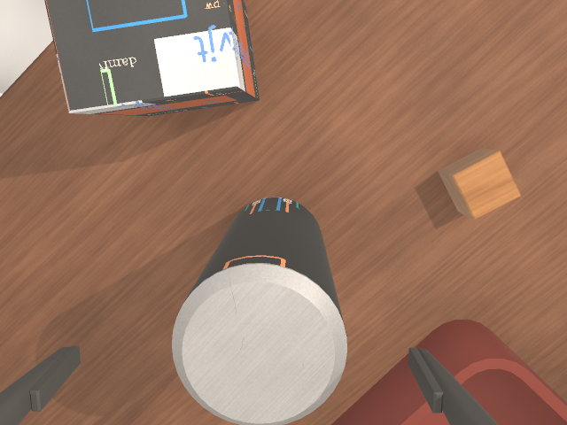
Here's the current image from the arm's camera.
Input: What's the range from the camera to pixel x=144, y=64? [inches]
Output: roughly 6 inches
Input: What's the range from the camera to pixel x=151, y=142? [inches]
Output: roughly 10 inches
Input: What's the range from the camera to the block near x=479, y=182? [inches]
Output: roughly 9 inches
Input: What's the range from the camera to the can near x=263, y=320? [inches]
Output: roughly 5 inches
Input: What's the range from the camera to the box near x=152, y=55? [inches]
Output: roughly 6 inches
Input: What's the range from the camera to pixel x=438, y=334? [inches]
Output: roughly 11 inches
